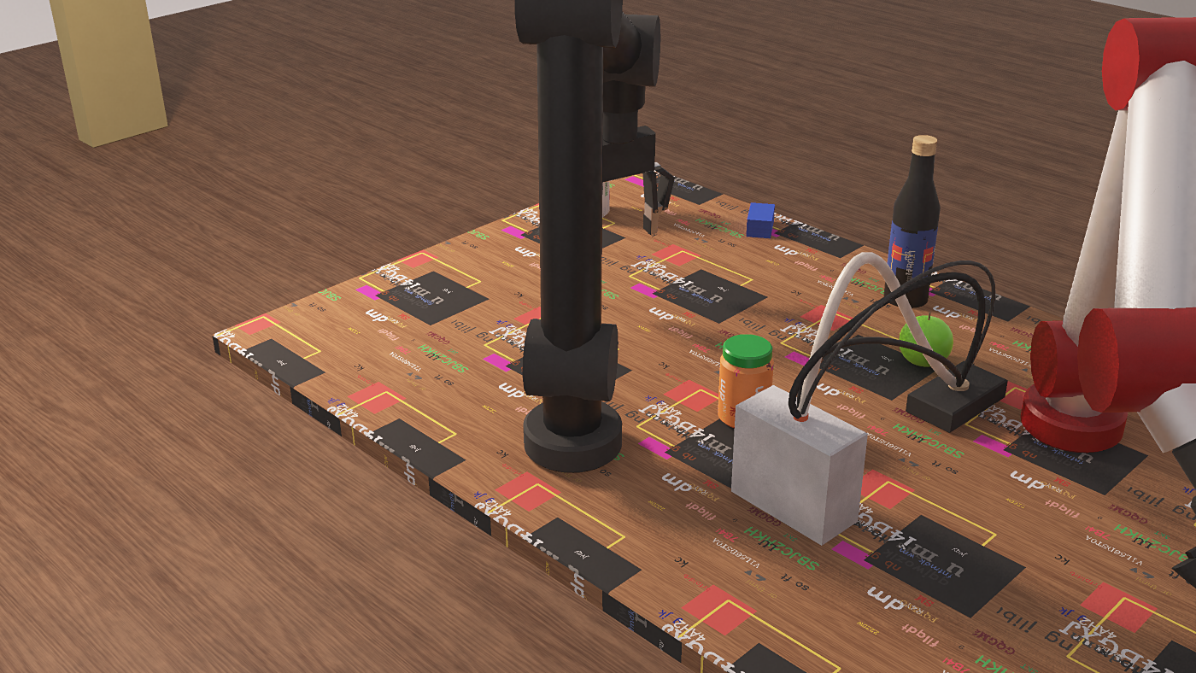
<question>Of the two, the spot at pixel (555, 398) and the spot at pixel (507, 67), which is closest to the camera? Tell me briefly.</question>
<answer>The spot at pixel (555, 398) is closer to the camera.</answer>
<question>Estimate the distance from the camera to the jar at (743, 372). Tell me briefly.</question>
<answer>The depth is 4.9 ft.</answer>
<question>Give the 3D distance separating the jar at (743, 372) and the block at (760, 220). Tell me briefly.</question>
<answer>That's roughly 1.7 ft.</answer>
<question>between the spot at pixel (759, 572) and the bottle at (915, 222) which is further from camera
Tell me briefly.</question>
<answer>I think the bottle at (915, 222).</answer>
